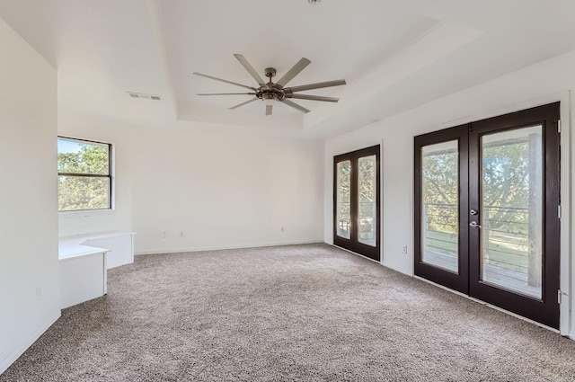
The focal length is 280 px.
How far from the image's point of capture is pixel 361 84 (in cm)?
393

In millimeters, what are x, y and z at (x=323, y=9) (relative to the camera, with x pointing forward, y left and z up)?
(2416, -312, 1554)

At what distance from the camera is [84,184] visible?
4.94 meters

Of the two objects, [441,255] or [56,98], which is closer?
[56,98]

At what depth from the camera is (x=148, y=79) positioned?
3.27 meters

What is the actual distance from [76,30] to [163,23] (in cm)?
70

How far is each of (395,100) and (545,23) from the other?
180cm

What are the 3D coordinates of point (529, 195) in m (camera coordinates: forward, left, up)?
(2.81, -2.41, -0.04)

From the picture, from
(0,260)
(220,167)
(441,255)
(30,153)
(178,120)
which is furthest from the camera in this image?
(220,167)

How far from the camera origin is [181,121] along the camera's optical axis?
5195 mm

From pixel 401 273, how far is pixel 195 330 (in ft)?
10.4

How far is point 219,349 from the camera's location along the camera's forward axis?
7.46 ft

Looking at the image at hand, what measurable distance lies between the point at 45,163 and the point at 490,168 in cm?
454

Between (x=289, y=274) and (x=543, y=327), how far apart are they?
9.50 feet

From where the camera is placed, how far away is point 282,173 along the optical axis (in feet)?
21.8

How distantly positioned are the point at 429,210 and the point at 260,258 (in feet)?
9.92

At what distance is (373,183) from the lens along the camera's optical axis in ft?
17.2

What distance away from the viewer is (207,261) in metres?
5.10

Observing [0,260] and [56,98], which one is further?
[56,98]

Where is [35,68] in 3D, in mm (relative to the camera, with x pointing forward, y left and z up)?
(2449, 2188, 1061)

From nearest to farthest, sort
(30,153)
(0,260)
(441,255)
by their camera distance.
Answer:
(0,260)
(30,153)
(441,255)

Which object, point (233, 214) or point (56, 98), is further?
point (233, 214)

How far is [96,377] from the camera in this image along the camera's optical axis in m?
1.94
